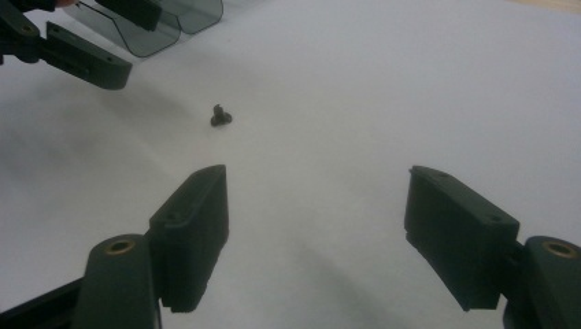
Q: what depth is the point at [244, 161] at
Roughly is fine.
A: Approximately 8 inches.
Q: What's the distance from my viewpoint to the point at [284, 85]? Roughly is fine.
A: Approximately 10 inches.
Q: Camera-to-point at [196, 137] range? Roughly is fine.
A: Approximately 9 inches.
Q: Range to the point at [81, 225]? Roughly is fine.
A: Approximately 7 inches.
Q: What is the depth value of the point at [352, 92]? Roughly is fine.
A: Approximately 9 inches.
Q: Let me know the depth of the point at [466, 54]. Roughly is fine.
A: Approximately 10 inches.
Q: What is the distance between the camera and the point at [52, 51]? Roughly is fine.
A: Approximately 7 inches.
